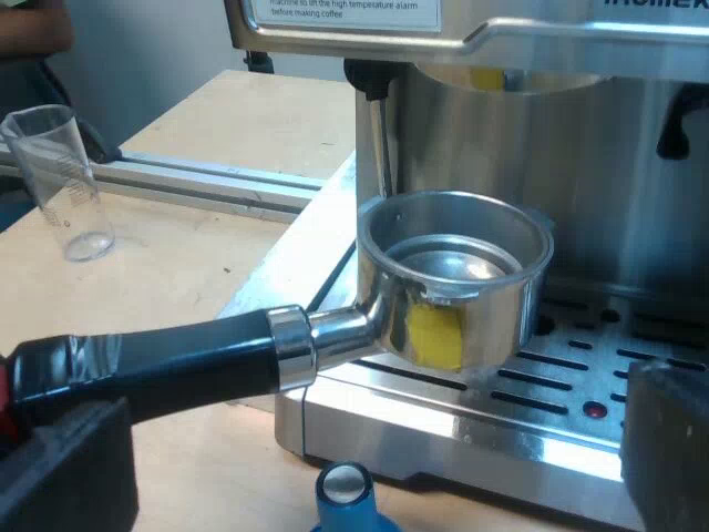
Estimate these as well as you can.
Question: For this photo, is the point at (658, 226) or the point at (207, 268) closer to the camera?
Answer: The point at (658, 226).

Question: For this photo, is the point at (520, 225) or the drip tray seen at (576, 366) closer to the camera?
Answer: The point at (520, 225).

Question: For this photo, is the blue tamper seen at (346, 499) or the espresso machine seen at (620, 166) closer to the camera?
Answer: The blue tamper.

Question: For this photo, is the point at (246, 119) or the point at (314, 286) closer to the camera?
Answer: The point at (314, 286).

